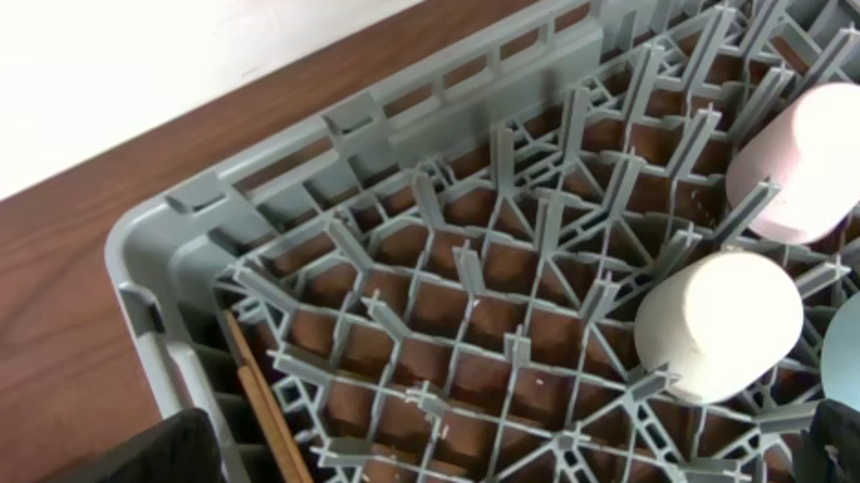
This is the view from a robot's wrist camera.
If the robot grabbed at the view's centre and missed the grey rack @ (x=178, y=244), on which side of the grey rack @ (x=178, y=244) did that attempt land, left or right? right
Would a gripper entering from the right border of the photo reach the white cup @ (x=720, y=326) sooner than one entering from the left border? yes
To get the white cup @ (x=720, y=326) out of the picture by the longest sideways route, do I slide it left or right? left
